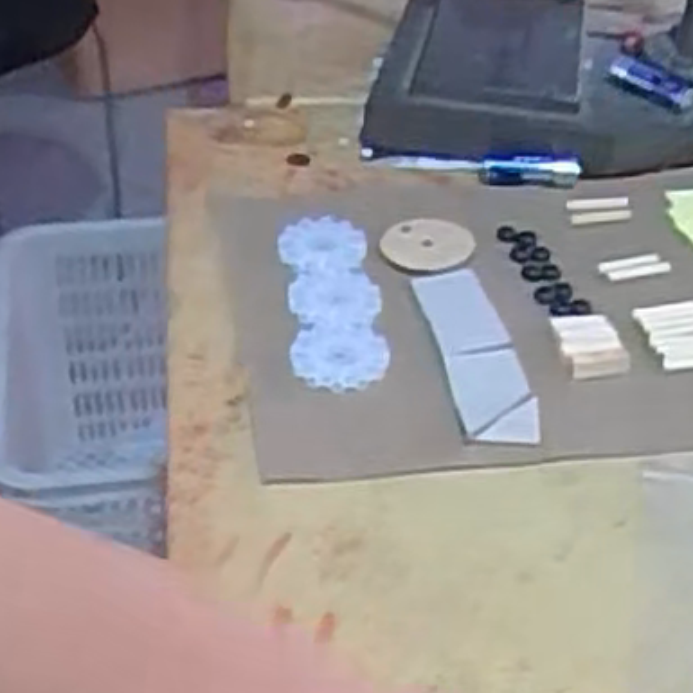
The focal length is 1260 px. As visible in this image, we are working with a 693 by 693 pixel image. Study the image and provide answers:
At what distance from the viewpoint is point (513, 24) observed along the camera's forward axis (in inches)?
27.26

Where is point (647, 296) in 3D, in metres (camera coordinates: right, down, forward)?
(0.134, -0.022, 0.563)

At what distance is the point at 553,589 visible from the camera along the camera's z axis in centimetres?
42.5

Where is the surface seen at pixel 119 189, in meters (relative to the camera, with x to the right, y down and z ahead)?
(-0.362, -0.249, 2.048)

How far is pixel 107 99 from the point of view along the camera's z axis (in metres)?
2.126

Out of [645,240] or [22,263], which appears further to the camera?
[22,263]

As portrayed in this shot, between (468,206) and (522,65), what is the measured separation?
98 mm

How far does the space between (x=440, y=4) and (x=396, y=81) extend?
3.57 inches

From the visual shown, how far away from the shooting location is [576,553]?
44.0 cm

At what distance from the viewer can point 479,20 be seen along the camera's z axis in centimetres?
70.2

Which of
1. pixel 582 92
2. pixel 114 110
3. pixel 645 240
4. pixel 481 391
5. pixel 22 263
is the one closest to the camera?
pixel 481 391

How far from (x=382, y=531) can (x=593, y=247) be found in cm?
21.6

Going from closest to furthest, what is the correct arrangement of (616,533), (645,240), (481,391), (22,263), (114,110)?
(616,533) < (481,391) < (645,240) < (22,263) < (114,110)

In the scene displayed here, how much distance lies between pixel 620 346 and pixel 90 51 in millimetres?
1711

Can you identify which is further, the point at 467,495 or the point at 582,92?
the point at 582,92

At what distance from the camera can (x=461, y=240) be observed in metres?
0.590

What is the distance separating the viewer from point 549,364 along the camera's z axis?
523 mm

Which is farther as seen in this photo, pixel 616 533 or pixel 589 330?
pixel 589 330

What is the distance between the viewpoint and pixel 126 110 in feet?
6.837

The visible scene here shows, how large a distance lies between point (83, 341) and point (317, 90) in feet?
2.558

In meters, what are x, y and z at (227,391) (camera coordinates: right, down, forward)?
(-0.046, 0.018, 0.496)

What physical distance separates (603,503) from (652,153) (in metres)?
0.249

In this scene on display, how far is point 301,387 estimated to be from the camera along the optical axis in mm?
505
